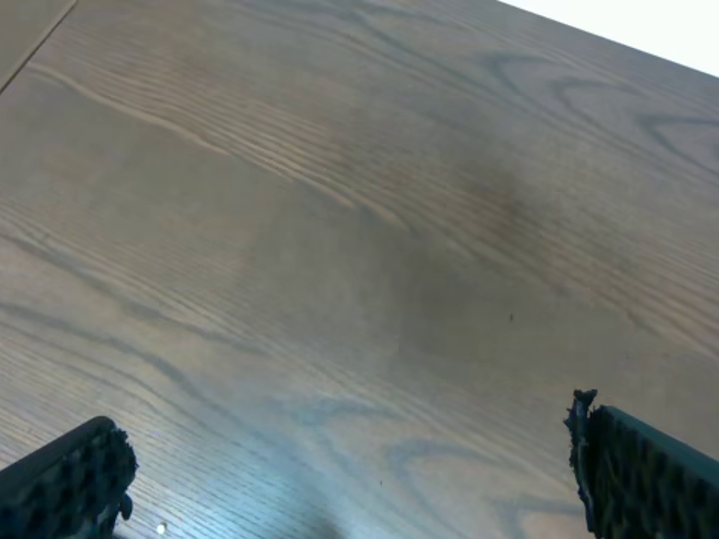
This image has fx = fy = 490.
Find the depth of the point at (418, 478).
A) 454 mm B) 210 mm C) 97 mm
A) 454 mm
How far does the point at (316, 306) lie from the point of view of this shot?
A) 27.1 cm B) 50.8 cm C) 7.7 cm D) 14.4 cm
B) 50.8 cm
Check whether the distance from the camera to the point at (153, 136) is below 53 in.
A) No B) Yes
B) Yes
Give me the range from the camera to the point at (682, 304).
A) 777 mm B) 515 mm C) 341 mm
B) 515 mm
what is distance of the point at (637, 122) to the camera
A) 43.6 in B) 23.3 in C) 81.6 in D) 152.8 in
B) 23.3 in
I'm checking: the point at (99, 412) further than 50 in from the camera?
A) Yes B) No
B) No
